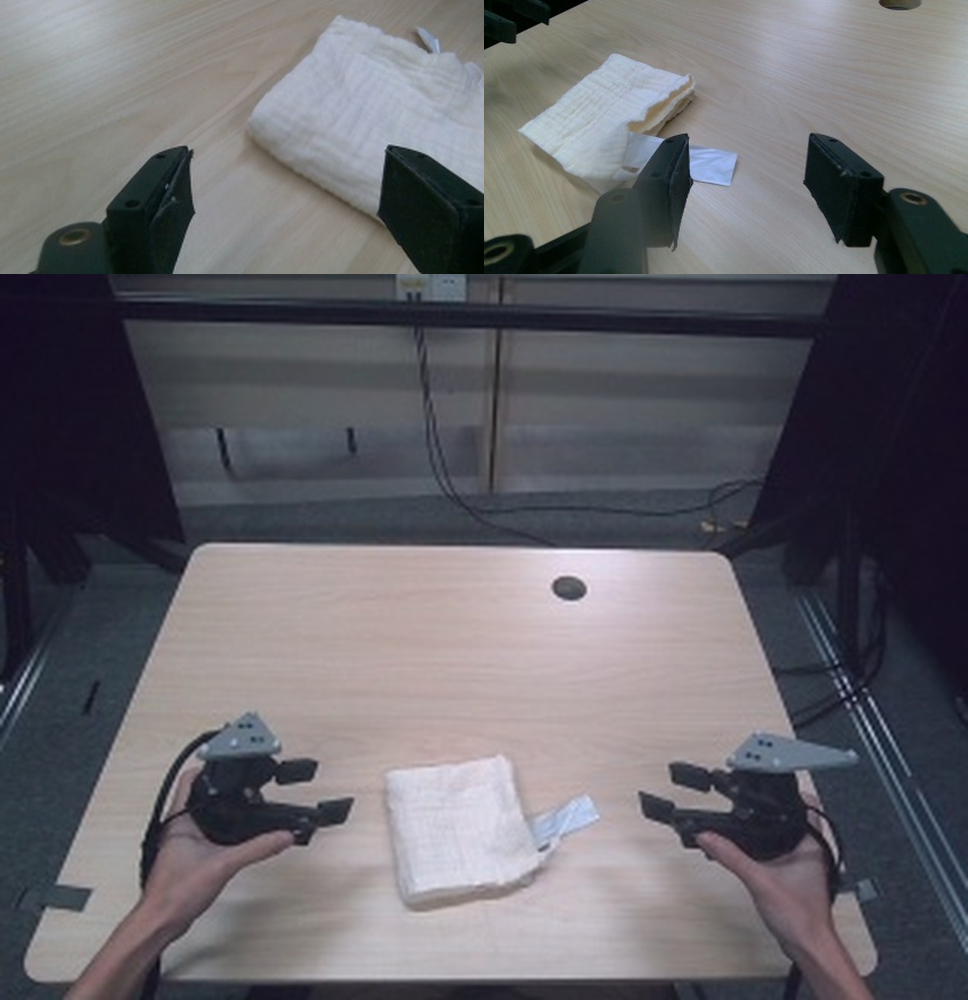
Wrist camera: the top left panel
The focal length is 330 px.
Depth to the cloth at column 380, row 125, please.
21.1cm
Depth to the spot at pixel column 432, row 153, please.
20.9cm
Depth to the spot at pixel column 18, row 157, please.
17.9cm
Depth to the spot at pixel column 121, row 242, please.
6.9cm
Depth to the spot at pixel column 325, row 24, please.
29.3cm
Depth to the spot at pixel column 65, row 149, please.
18.6cm
